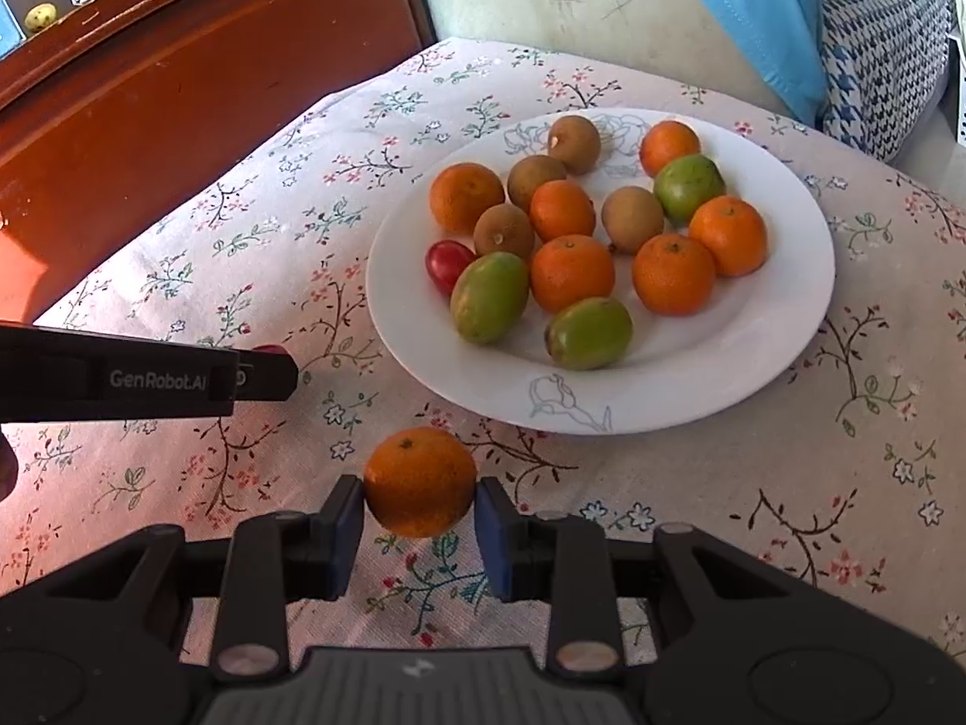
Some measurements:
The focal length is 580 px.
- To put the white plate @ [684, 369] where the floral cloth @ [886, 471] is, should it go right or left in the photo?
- right
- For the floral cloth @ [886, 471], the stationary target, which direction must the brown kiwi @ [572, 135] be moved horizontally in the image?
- right
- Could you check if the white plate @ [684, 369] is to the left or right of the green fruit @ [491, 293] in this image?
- right
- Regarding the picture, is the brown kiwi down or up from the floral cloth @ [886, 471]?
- up
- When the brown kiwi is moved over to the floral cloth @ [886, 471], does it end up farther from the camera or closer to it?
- closer
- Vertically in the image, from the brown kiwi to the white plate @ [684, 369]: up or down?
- down
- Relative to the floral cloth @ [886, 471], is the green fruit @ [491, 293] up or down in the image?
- up
